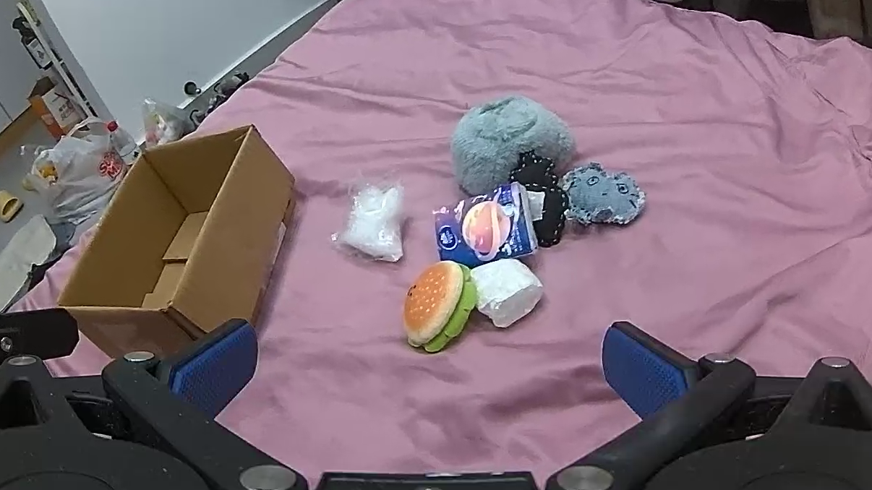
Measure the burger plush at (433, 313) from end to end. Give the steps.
Actual size: about 6.3 cm
Edges: (416, 347), (459, 264)
Size in the image = sqrt((459 - 416)^2 + (347 - 264)^2) = 93 px
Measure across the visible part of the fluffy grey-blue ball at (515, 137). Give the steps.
Actual size: about 9.7 cm
Edges: (452, 158), (564, 122)
Size in the image = sqrt((564 - 452)^2 + (158 - 122)^2) = 118 px
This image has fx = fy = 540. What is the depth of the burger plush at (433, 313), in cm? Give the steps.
Depth = focal length * actual size / size in the image = 540 * 6.3 / 93 = 36.6 cm
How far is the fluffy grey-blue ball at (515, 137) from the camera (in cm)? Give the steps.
Depth = focal length * actual size / size in the image = 540 * 9.7 / 118 = 44.4 cm
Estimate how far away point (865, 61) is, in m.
0.437
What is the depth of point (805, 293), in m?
0.314
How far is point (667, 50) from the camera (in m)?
0.525
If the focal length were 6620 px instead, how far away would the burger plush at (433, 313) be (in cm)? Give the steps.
Depth = focal length * actual size / size in the image = 6620 * 6.3 / 93 = 448.5 cm
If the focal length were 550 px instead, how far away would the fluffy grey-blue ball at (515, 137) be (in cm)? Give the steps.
Depth = focal length * actual size / size in the image = 550 * 9.7 / 118 = 45.2 cm
